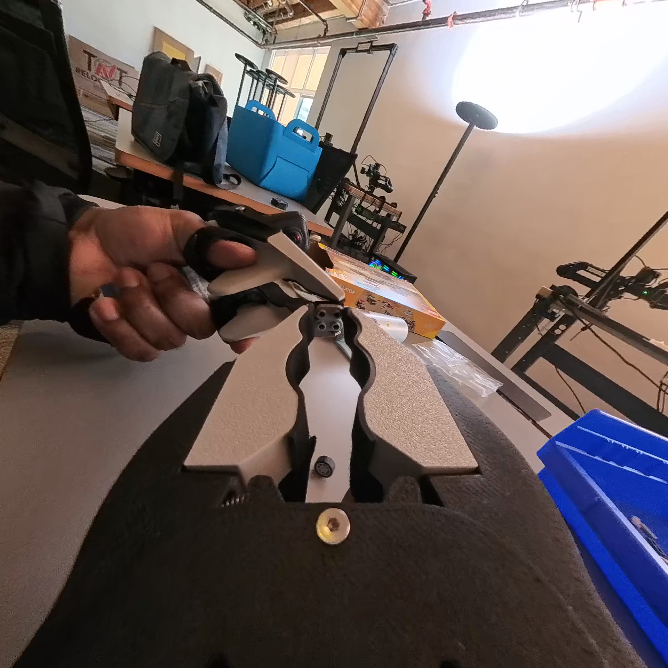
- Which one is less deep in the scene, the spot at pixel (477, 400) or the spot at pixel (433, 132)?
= spot at pixel (477, 400)
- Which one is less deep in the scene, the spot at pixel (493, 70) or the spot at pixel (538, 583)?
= spot at pixel (538, 583)
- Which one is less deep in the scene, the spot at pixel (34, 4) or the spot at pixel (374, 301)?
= spot at pixel (374, 301)
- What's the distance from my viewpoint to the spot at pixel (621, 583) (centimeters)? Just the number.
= 23.1
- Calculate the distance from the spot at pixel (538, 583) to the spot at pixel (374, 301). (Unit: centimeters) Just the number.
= 46.9
